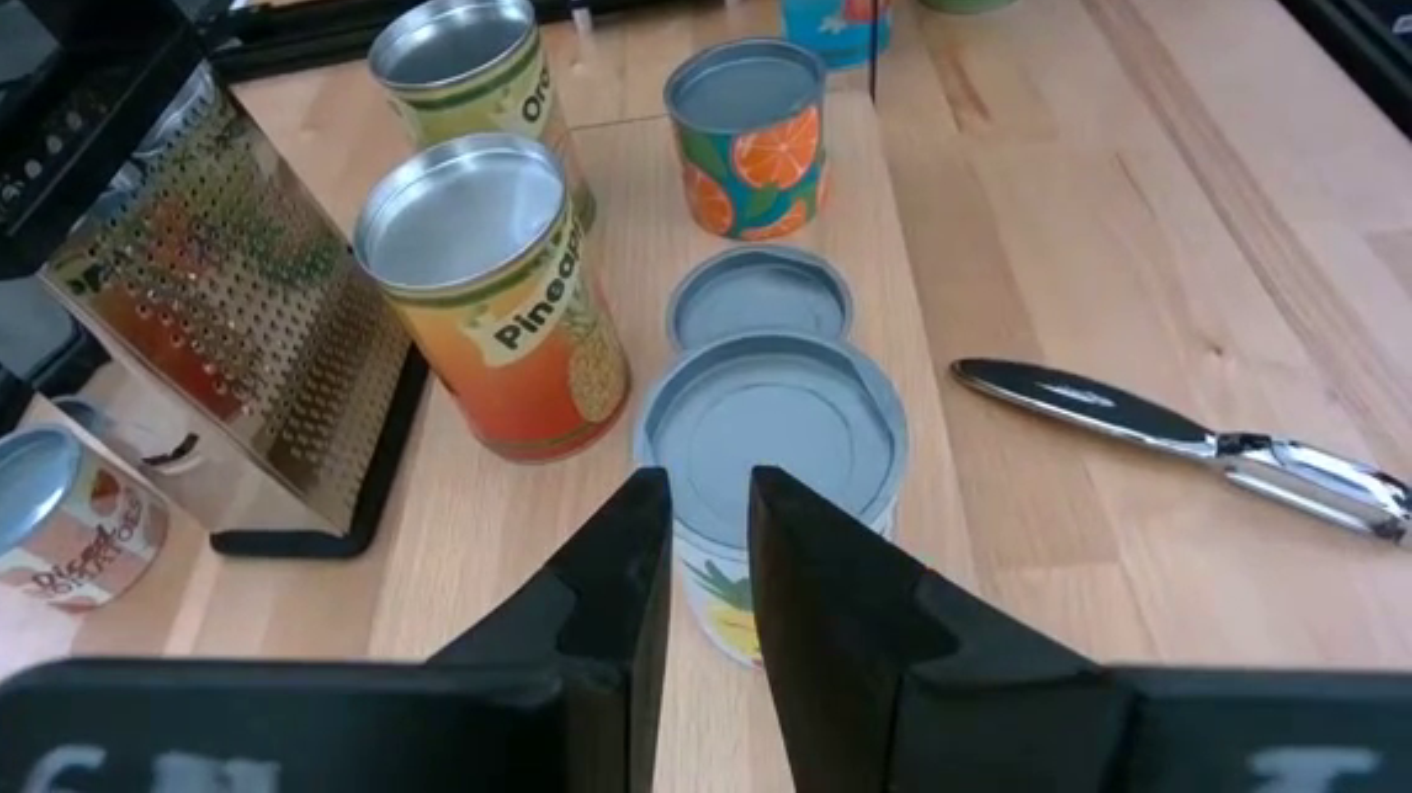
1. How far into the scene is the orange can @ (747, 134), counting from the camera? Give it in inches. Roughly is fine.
~12 inches
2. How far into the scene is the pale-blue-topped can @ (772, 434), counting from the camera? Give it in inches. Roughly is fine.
~8 inches
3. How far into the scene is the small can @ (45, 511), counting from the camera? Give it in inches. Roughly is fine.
~12 inches
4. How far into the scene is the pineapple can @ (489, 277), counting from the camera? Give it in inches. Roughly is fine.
~9 inches
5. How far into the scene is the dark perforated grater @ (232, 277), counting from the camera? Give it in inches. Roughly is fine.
~11 inches
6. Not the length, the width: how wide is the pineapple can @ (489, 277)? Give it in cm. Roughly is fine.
~6 centimeters
